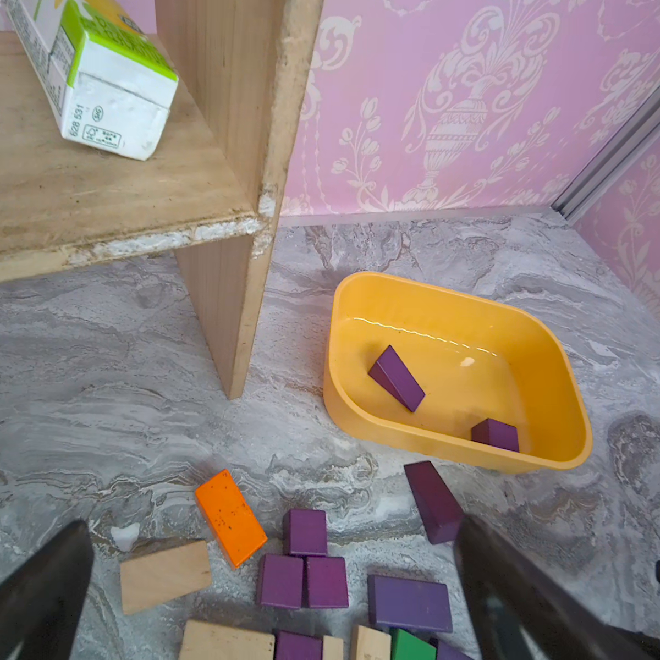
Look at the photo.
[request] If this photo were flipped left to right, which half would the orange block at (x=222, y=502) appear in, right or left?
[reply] Right.
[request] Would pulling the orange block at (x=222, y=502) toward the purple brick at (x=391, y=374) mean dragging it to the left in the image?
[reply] No.
